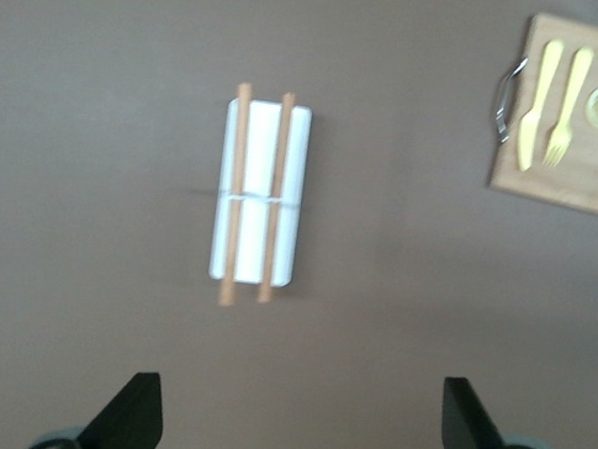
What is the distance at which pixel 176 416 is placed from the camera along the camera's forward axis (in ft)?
2.243

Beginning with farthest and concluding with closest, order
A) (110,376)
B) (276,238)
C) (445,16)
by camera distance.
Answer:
1. (110,376)
2. (445,16)
3. (276,238)

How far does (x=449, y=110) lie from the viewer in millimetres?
640

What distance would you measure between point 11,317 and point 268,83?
0.469m

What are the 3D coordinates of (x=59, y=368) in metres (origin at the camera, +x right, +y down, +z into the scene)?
(-0.327, 0.197, 0.677)

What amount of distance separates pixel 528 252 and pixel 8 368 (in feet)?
2.428

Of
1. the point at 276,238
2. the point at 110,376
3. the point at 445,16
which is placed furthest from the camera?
the point at 110,376

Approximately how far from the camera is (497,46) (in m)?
0.631

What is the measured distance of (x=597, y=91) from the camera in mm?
620

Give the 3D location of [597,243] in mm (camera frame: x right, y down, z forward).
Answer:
(431, 28, 657)

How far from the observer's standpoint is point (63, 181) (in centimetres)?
65.3

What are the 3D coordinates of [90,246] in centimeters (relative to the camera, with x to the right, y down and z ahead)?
(-27.9, 2.9, 66.1)

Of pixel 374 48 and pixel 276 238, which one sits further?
pixel 374 48

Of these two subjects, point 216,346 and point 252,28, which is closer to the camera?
point 252,28

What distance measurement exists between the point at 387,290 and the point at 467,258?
12.2 centimetres

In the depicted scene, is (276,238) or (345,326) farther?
(345,326)

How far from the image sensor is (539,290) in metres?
0.664

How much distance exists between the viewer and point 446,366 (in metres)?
0.675

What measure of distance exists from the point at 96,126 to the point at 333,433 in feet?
1.755

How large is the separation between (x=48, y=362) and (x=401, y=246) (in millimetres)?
511

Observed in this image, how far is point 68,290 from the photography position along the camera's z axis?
667 mm

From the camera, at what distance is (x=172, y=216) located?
25.86 inches

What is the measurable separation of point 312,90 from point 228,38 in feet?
0.420
